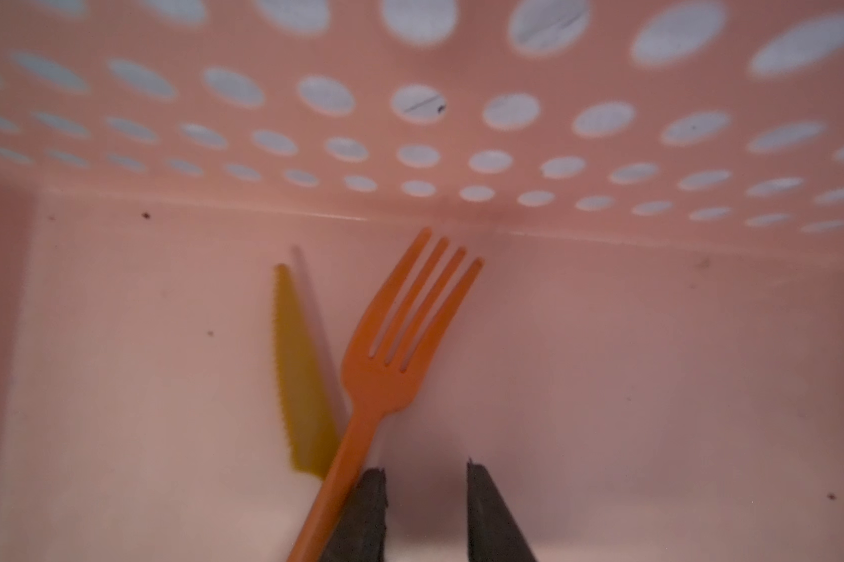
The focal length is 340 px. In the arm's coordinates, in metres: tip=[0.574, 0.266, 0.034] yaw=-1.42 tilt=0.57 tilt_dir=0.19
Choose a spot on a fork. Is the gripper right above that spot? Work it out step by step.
Fork: pixel (383, 379)
Where the gripper would land: (419, 481)
Offset right in the image ≈ -0.010 m
Offset up in the image ≈ 0.028 m
Image right, in the arm's axes = (cos(yaw), sin(yaw)) = (cos(-1.42), sin(-1.42)) = (0.150, -0.989)
Image up, in the arm's axes = (-sin(yaw), cos(yaw)) = (0.989, 0.150)
Move = offset right * image right + offset up * image up = -0.010 * (0.150, -0.989) + 0.028 * (0.989, 0.150) = (0.026, 0.014) m
Goal = tip + move = (0.574, 0.266) + (0.026, 0.014) = (0.600, 0.280) m
Length of the move = sqrt(0.026^2 + 0.014^2) = 0.030 m
Lined up (within 0.02 m)? 0.030 >= 0.02, so no
